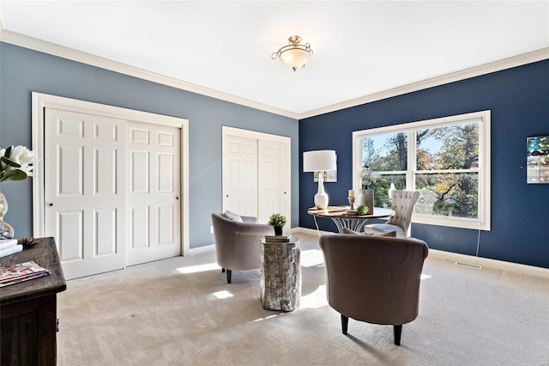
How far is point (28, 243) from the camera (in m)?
1.459
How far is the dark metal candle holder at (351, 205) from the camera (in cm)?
326.6
